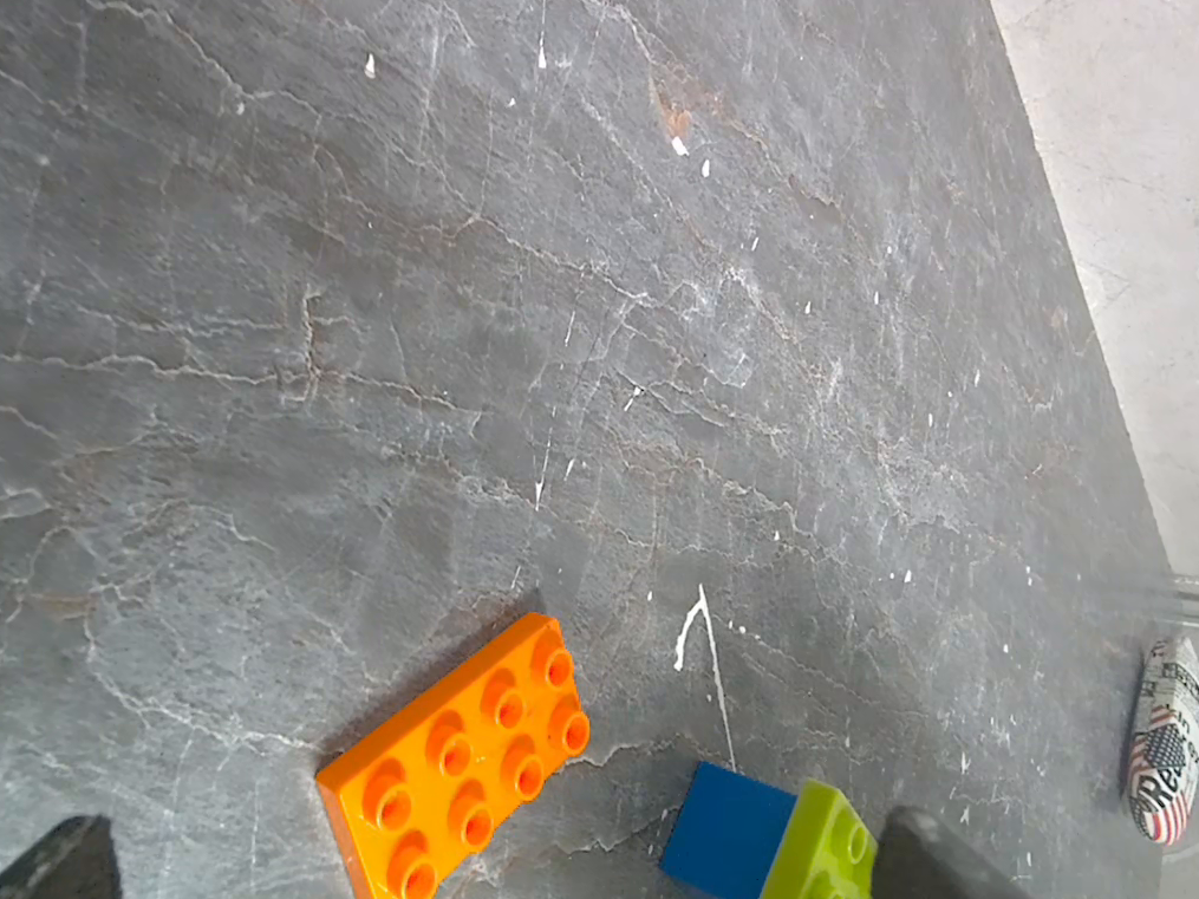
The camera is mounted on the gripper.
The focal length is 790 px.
Query: To end up at the orange oblong brick at (437, 777), should the blue brick at (728, 831) be nudged left or right?
A: right
B: left
Result: B
Query: With an aperture of 20 mm, is the gripper too narrow for the orange oblong brick at (437, 777)?
A: Yes
B: No
Result: A
